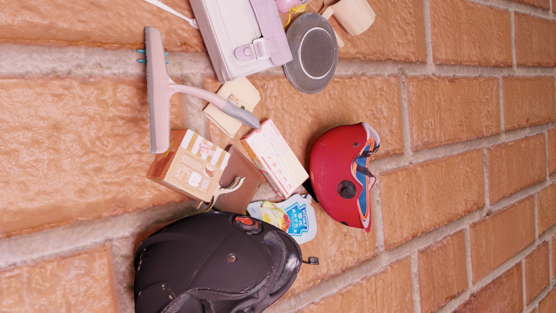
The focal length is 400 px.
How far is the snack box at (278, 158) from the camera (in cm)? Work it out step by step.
Edge pixels: (251, 130), (293, 192)
Real size ≈ 15.6 cm
Size in pixels = √((293 - 251)² + (192 - 130)²) = 75 px
Depth = focal length · real size / size in pixels = 400 · 15.6 / 75 = 83.2 cm
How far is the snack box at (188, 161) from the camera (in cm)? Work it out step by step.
Edge pixels: (156, 154), (219, 185)
Real size ≈ 12.0 cm
Size in pixels = √((219 - 156)² + (185 - 154)²) = 70 px
Depth = focal length · real size / size in pixels = 400 · 12.0 / 70 = 68.6 cm
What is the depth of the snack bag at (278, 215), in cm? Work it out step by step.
Edge pixels: (247, 212), (315, 212)
Real size ≈ 14.6 cm
Size in pixels = 315 - 247 = 68 px
Depth = focal length · real size / size in pixels = 400 · 14.6 / 68 = 85.9 cm
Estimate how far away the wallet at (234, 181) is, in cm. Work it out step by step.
Edge pixels: (233, 144), (217, 210)
Real size ≈ 13.2 cm
Size in pixels = √((233 - 217)² + (210 - 144)²) = 68 px
Depth = focal length · real size / size in pixels = 400 · 13.2 / 68 = 77.6 cm
